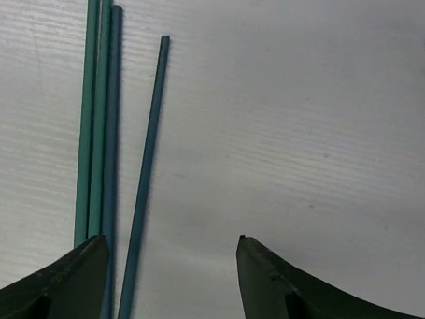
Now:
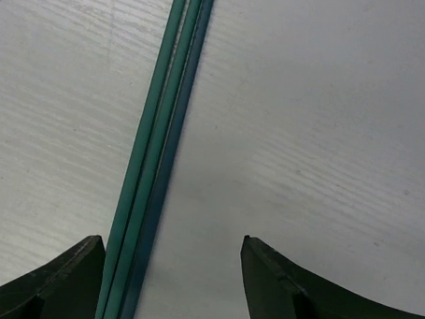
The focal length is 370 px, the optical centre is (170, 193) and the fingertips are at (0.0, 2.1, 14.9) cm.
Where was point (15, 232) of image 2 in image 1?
out of view
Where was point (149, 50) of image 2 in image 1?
[75, 75]
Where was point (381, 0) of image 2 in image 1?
out of view
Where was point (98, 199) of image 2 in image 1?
[58, 214]
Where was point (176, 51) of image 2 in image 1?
[98, 72]
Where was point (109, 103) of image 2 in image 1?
[50, 128]
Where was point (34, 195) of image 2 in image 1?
[1, 222]
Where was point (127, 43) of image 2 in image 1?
[55, 73]
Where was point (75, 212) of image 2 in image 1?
[40, 230]
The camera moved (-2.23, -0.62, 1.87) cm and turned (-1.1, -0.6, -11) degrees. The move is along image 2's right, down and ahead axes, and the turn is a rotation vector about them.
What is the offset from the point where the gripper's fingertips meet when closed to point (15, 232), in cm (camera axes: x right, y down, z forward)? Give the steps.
In image 1: out of view, so can't triangulate
Depth by eye ≈ 16.9 cm
Right of the camera = (x - centre x) × depth / focal length = (15 - 170) × 16.9 / 370 = -7.1 cm
Down from the camera = (y - centre y) × depth / focal length = (232 - 193) × 16.9 / 370 = 1.8 cm
Offset = (right, down, depth) - fingertips = (-7.1, 1.8, 16.9) - (0.0, 2.1, 14.9) = (-7.1, -0.3, 2.0) cm
Between the fingers? no
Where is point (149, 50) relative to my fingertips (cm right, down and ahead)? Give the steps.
In image 1: (75, 75)
Lens distortion: small
With the camera's turn undone = (75, 75) rotated by (1.1, 0.6, 11) degrees = (103, 52)
Parallax in x = 103 - 149 = -46 px
Pixels from centre = 103 - 170 = -67 px
Depth = (focal length × move right - pixels from centre × move ahead) / parallax = (370 × (-2.23) - (-67) × 1.87) / (-46) = (-825.1 - (-125.29)) / (-46) = -699.81 / (-46) = 15.2 cm
Right of the camera = (x - centre x) × depth / focal length = (149 - 170) × 15.2 / 370 = -0.9 cm
Down from the camera = (y - centre y) × depth / focal length = (50 - 193) × 15.2 / 370 = -5.9 cm
Offset = (right, down, depth) - fingertips = (-0.9, -5.9, 15.2) - (0.0, 2.1, 14.9) = (-0.9, -8.0, 0.3) cm
Between the fingers? no
